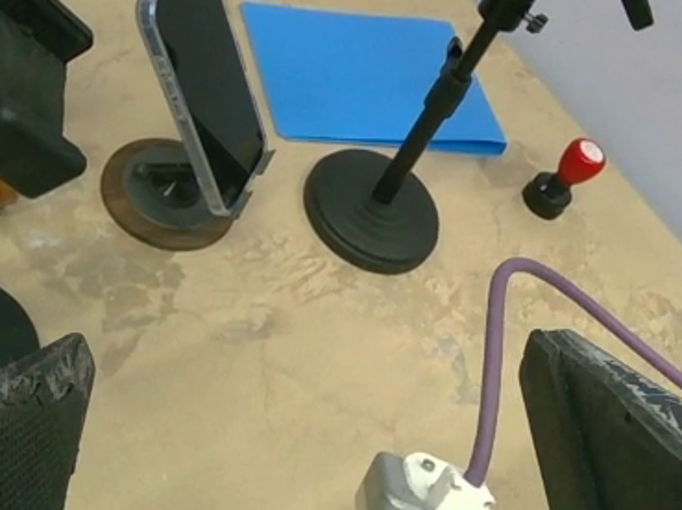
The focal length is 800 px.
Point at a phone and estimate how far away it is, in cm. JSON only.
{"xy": [182, 8], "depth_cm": 42.4}
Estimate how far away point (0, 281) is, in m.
0.456
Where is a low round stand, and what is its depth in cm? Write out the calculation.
Location: (154, 202)
Endpoints: (123, 146), (193, 251)
Size in the image = √((193 - 123)² + (251 - 146)²) = 126 px
True size ≈ 9.0 cm
Depth = focal length · true size / size in the image = 800 · 9.0 / 126 = 57.1 cm
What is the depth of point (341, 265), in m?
0.579
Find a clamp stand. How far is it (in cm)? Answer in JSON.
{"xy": [372, 211], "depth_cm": 60.3}
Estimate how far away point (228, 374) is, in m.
0.486
